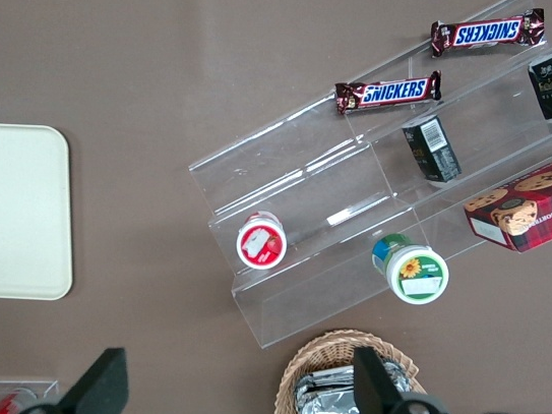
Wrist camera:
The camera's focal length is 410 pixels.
the spot at column 109, row 52 z distance from camera: 54.7 cm
est. distance the spot at column 317, row 81 to the spot at column 363, row 33: 8.5 cm
the spot at column 530, row 176 range from camera: 42.8 cm
lens-to-spot at column 146, row 368 distance: 61.7 cm
